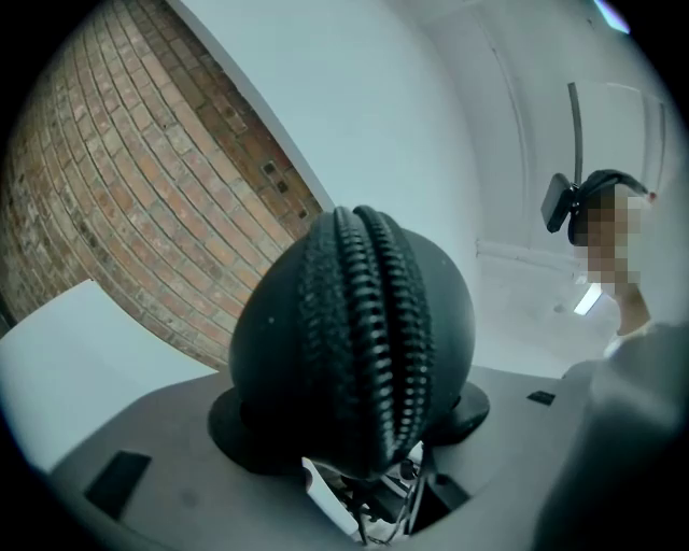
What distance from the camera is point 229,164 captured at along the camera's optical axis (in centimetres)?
37.4

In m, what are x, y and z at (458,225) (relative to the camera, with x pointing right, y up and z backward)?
(0.840, 0.378, -1.076)

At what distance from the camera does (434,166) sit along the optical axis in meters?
0.730

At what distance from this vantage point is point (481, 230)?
161.1 cm

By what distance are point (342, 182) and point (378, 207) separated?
0.169 m

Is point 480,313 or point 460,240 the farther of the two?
point 480,313

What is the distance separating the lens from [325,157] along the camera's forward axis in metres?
0.409

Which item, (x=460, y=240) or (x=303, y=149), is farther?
(x=460, y=240)

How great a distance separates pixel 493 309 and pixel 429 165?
250.5cm

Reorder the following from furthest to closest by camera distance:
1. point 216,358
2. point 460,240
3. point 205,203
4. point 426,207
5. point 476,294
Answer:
1. point 476,294
2. point 460,240
3. point 426,207
4. point 216,358
5. point 205,203

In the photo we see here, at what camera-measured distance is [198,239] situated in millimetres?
379

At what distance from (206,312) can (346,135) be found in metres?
0.730

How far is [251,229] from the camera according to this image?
47.0 cm

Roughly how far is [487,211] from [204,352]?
2559 mm

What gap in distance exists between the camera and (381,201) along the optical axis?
57.1cm

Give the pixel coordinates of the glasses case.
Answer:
(355, 334)

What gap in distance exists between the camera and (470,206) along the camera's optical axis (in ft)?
3.952

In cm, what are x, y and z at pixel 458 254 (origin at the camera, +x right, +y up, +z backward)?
(91.6, 17.0, -119.9)
